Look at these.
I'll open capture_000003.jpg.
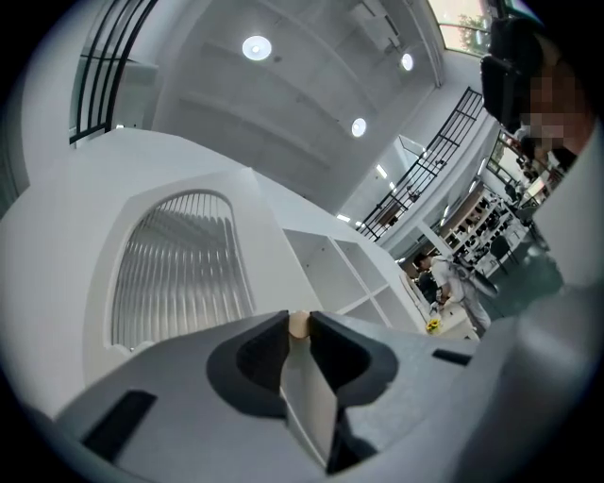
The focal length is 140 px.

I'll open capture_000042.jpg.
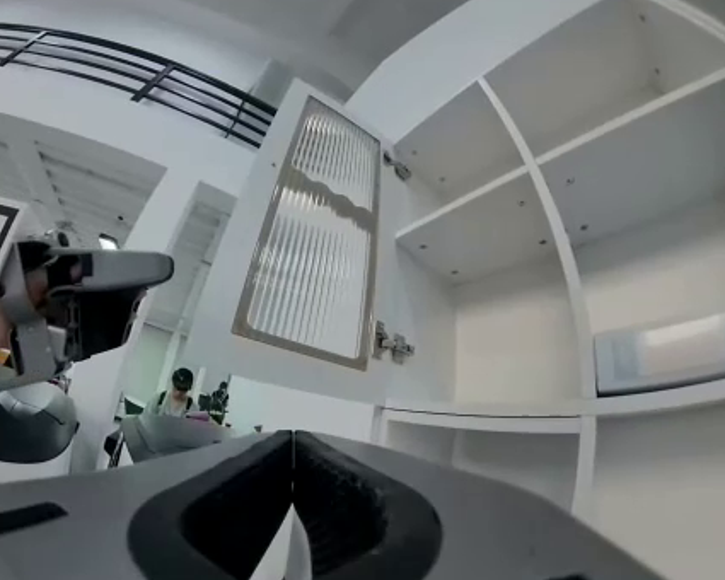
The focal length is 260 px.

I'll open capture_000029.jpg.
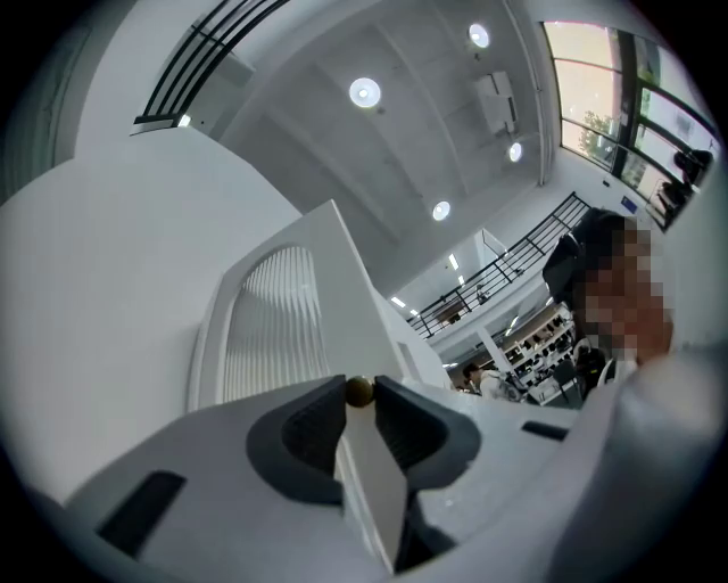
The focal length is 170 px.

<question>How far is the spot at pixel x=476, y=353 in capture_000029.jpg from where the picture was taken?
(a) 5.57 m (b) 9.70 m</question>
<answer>(a) 5.57 m</answer>
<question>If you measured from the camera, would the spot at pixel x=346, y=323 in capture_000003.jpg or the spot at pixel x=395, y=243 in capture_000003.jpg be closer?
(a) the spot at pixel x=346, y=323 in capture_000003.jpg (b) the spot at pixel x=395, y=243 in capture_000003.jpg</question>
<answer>(a) the spot at pixel x=346, y=323 in capture_000003.jpg</answer>
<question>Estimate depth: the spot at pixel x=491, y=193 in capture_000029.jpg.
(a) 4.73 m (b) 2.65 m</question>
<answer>(a) 4.73 m</answer>
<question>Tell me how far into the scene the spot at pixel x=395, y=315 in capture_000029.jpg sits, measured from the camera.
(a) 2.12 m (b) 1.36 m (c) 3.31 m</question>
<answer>(a) 2.12 m</answer>
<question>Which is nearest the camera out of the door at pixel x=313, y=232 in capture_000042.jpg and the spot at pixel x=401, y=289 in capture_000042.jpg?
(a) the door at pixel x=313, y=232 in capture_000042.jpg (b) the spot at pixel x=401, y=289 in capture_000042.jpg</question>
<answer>(a) the door at pixel x=313, y=232 in capture_000042.jpg</answer>
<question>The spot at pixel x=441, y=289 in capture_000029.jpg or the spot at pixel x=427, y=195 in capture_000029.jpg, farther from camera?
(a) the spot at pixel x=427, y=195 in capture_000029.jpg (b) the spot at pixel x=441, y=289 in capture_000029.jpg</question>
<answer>(b) the spot at pixel x=441, y=289 in capture_000029.jpg</answer>
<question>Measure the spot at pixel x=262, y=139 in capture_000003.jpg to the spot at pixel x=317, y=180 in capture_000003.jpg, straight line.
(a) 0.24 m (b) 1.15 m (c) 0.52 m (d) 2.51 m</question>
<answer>(d) 2.51 m</answer>
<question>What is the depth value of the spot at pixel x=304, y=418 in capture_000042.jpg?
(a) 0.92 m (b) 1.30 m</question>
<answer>(a) 0.92 m</answer>
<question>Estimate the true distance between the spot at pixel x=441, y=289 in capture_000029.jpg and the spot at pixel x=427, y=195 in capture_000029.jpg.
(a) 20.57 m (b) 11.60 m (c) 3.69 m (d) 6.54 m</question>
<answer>(c) 3.69 m</answer>
